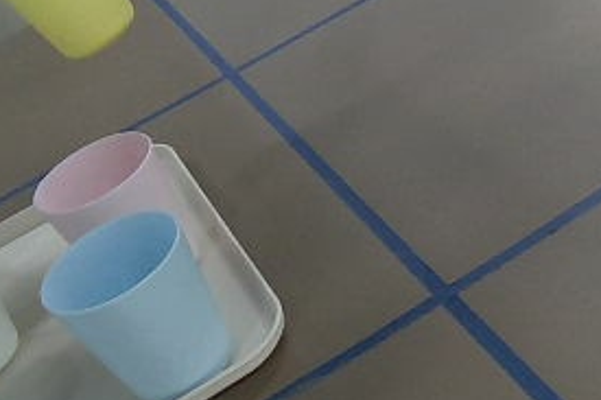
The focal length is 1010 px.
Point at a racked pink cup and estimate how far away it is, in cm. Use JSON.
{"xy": [108, 182], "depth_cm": 61.8}
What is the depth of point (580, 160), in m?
0.589
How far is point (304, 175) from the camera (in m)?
0.681
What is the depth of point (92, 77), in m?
0.952
